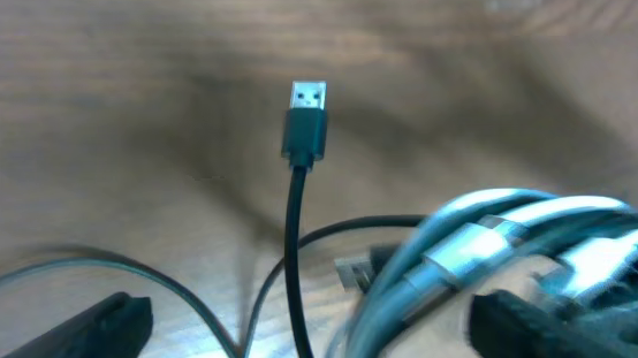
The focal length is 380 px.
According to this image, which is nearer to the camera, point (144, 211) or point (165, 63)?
point (144, 211)

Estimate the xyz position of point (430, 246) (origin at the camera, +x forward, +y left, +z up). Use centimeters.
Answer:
(13.5, -4.0, -2.4)

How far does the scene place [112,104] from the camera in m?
0.246

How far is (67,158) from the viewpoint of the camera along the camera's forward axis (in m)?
0.232

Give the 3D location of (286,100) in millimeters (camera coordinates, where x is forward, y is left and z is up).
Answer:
(289, 26, 61)

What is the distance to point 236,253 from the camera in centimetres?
25.5

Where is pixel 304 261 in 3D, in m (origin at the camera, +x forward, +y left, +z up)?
(0.270, 0.010, -0.059)

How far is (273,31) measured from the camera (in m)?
0.296

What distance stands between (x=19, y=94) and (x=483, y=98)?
369 mm

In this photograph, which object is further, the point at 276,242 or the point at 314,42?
the point at 314,42

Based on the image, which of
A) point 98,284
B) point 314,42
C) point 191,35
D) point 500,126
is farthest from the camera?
point 500,126

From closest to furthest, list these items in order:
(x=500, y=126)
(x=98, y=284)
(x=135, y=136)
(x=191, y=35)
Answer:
(x=98, y=284), (x=135, y=136), (x=191, y=35), (x=500, y=126)

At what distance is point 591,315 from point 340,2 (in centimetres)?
28.8

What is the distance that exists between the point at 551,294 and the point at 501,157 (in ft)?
0.795

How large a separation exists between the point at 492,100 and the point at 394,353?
24.6 cm

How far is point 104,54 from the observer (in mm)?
250

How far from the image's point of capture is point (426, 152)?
32.2 cm

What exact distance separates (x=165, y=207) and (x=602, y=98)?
46.1cm

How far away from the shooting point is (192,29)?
10.80 inches

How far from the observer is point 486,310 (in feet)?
0.298

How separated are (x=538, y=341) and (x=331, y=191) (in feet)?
0.718

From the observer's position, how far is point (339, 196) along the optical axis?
0.945 feet

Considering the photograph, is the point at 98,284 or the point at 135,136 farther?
the point at 135,136
